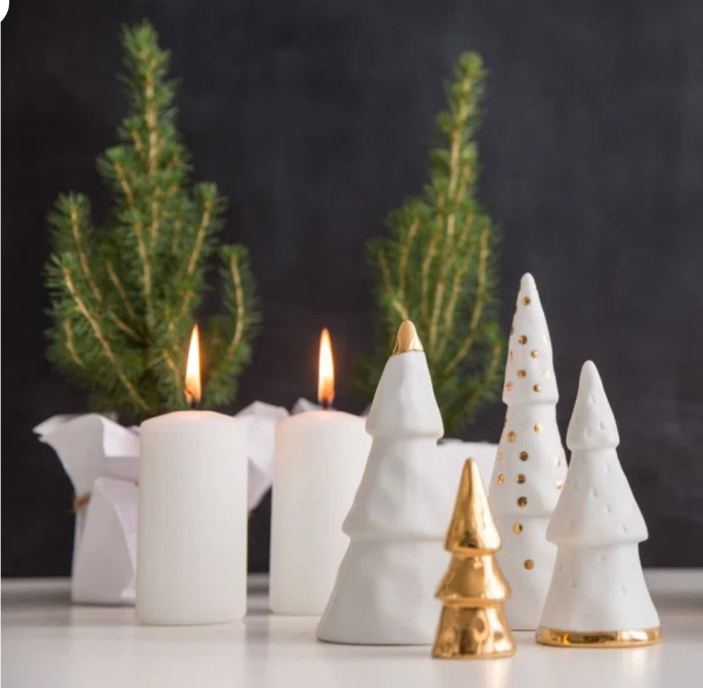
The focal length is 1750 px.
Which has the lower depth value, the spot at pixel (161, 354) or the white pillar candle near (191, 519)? The white pillar candle near (191, 519).
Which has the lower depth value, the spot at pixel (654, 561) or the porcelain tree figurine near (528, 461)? The porcelain tree figurine near (528, 461).
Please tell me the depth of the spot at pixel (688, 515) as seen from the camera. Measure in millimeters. 1360 mm.
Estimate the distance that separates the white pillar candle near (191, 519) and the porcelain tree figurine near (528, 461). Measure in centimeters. 19 cm.
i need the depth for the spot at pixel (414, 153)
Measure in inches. 55 in.
